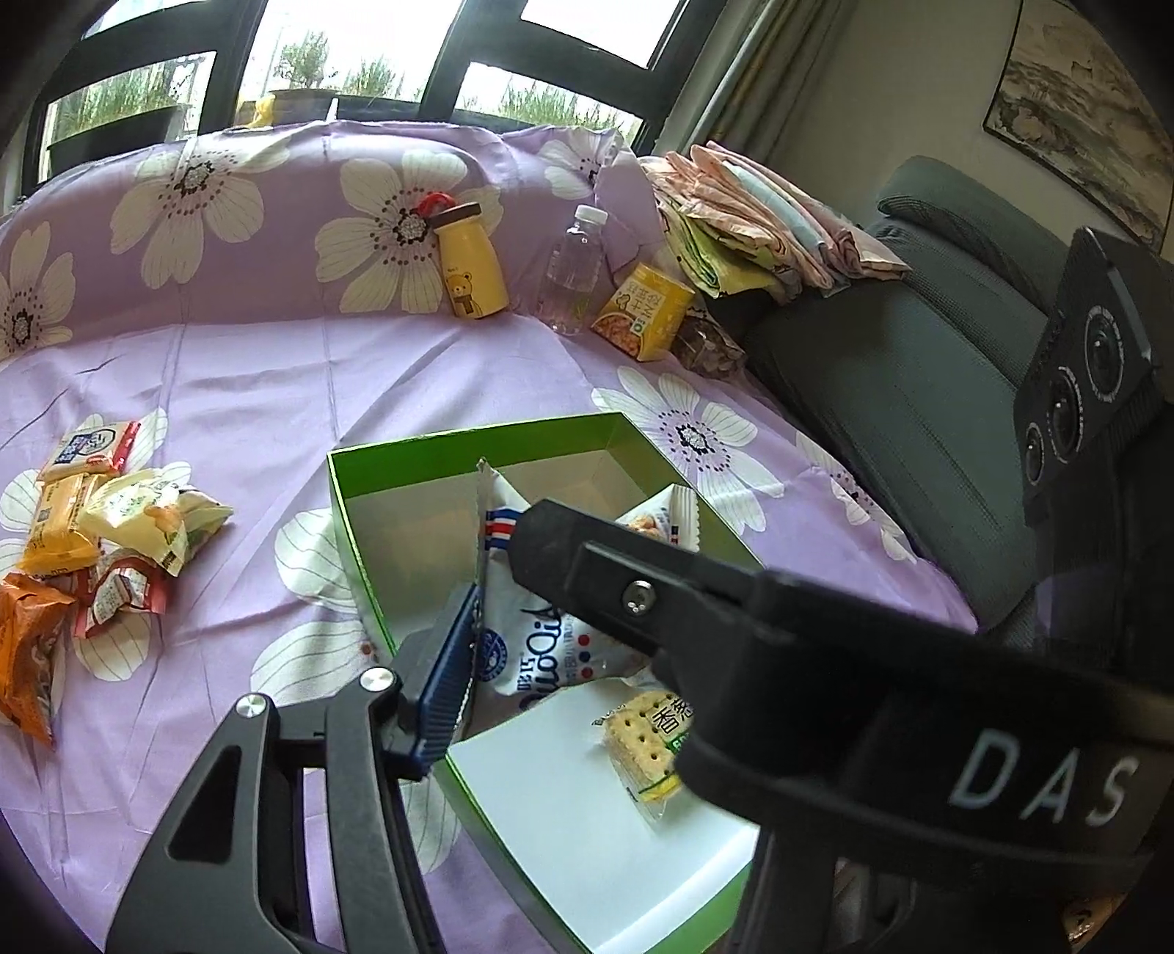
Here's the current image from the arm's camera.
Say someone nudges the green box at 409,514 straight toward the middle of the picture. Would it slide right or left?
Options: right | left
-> right
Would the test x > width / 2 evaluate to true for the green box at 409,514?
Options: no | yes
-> no
